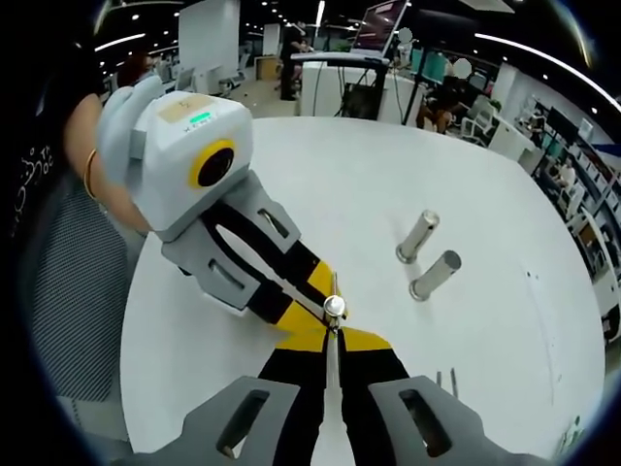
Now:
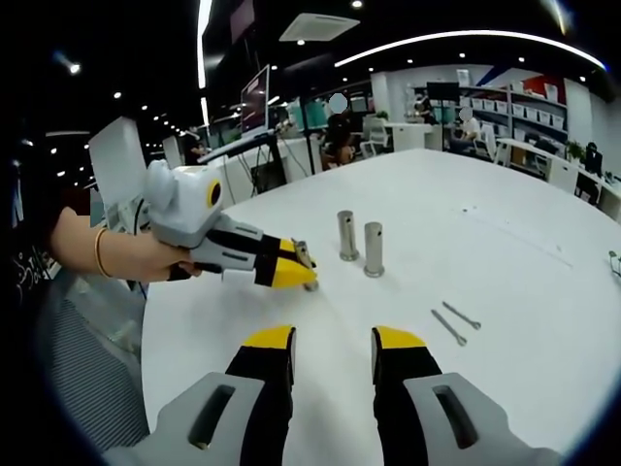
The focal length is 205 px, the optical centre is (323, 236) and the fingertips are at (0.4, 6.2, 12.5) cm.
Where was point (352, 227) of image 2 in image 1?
[429, 233]
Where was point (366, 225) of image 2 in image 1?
[447, 252]
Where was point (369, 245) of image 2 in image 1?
[434, 269]
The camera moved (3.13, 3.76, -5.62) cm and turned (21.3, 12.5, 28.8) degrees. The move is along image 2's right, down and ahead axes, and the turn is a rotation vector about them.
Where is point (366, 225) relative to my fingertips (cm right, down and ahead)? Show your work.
In image 1: (447, 252)
Lens distortion: too large to triangulate
Estimated depth ≈ 21.6 cm
Right of the camera = (x - centre x) × depth / focal length = (366 - 323) × 21.6 / 205 = 4.5 cm
Down from the camera = (y - centre y) × depth / focal length = (225 - 236) × 21.6 / 205 = -1.2 cm
From the fingertips = (right, down, depth) - fingertips = (4.5, -1.2, 21.6) - (0.4, 6.2, 12.5) = (4.1, -7.4, 9.1) cm
Between the fingers? no
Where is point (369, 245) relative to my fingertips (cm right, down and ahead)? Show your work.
In image 1: (434, 269)
Lens distortion: large, but it has little effect on this depth
With the camera's turn undone = (434, 269) rotated by (-21.3, -12.5, -28.8) degrees = (410, 296)
Shift in y = 296 - 245 = 51 px
Pixels from centre = 296 - 236 = 60 px
Depth = (focal length × move down - pixels from centre × move ahead) / shift = (205 × 3.76 - 60 × (-5.62)) / 51 = (770.8 - (-337.2)) / 51 = 1108 / 51 = 21.7 cm
Right of the camera = (x - centre x) × depth / focal length = (369 - 323) × 21.7 / 205 = 4.9 cm
Down from the camera = (y - centre y) × depth / focal length = (245 - 236) × 21.7 / 205 = 1.0 cm
From the fingertips = (right, down, depth) - fingertips = (4.9, 1.0, 21.7) - (0.4, 6.2, 12.5) = (4.5, -5.2, 9.2) cm
Between the fingers? no
